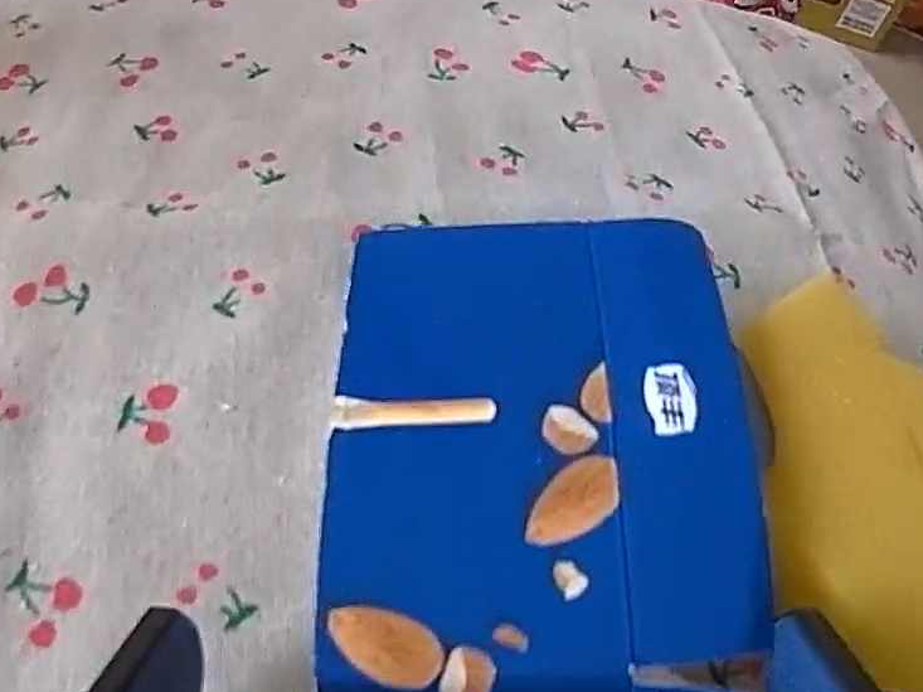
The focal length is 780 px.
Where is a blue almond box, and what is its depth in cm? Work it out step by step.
Position in the image: (544, 561)
Edge pixels: (322, 515), (761, 500)
Apparent size = √((761 − 322)² + (515 − 500)²) = 439 px
Real size ≈ 7.0 cm
Distance from the camera = focal length × real size ÷ apparent size = 780 × 7.0 ÷ 439 = 12.4 cm
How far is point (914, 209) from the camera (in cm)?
23.9
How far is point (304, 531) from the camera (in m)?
0.138
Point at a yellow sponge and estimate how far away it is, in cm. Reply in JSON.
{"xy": [907, 532], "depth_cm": 12.6}
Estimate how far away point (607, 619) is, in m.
0.109
